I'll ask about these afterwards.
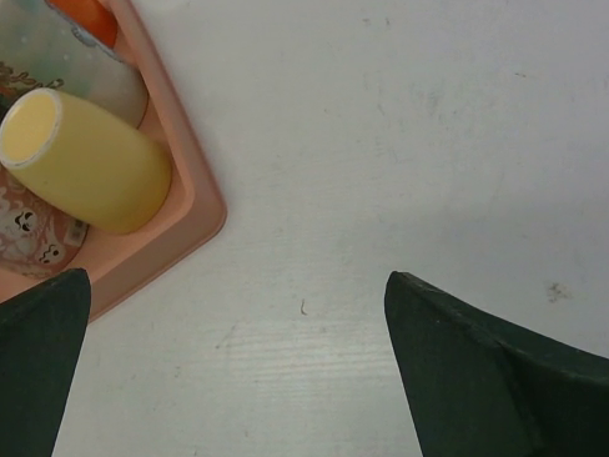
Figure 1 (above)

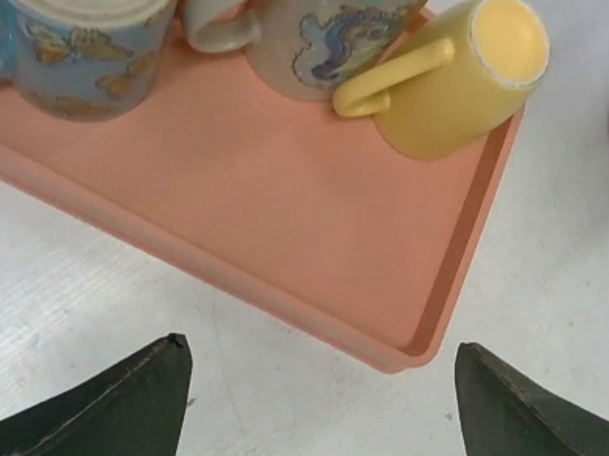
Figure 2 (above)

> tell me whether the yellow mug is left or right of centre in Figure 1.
left
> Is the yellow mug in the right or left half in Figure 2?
right
